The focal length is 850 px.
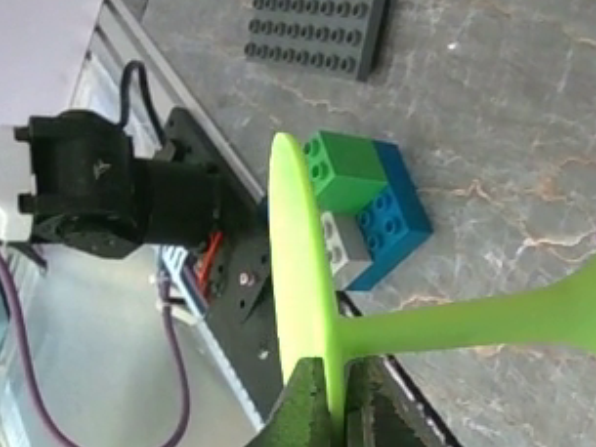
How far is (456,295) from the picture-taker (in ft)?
1.48

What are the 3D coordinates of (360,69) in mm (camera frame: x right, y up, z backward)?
(38, 91, -509)

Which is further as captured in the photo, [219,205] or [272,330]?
[219,205]

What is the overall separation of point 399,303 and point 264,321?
0.13 m

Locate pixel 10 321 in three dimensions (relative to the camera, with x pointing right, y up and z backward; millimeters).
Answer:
(-337, -117, -1013)

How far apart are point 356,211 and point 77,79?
511mm

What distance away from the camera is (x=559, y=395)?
1.281 ft

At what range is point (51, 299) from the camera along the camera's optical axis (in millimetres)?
914

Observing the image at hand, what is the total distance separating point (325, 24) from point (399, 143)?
96mm

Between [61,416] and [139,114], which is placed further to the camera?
[61,416]

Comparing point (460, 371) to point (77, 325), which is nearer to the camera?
point (460, 371)

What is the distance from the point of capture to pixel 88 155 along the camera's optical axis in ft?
1.83

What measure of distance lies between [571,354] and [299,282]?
268mm

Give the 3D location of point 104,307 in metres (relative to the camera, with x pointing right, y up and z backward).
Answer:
(-0.180, -0.080, -0.803)

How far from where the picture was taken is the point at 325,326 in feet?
0.44

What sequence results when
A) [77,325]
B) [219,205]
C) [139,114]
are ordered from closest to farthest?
[219,205] → [139,114] → [77,325]

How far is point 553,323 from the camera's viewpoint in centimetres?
15.3

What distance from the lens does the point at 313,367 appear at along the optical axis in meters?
0.13

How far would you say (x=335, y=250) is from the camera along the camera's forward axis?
47.5 cm

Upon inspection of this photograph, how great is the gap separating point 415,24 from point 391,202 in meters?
0.11

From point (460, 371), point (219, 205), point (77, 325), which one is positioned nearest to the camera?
point (460, 371)

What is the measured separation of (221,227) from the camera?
627mm

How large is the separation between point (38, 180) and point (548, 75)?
1.038 ft
